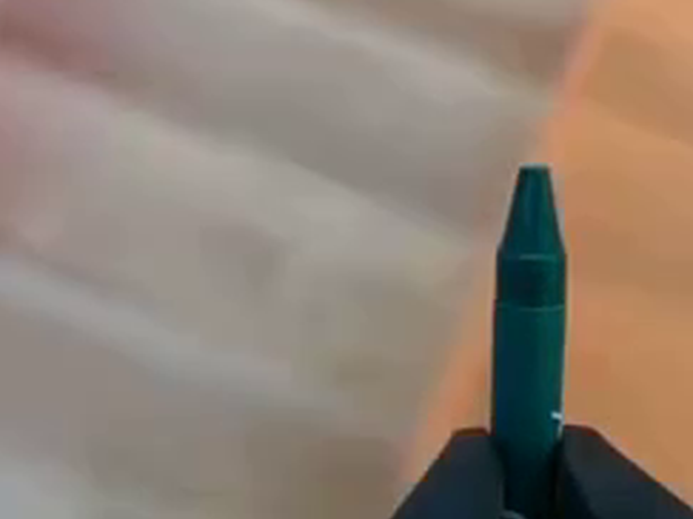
What's the depth to the spot at pixel column 106, row 258? [cm] Answer in JSON.
Answer: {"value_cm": 24.4}
depth from camera for the dark green crayon located at column 531, row 286
[cm] Answer in JSON.
Answer: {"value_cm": 9.8}
Determine whether the spot at pixel column 526, row 29 is positioned at a distance of less than 39 cm from the camera. Answer in JSON.
Answer: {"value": true}
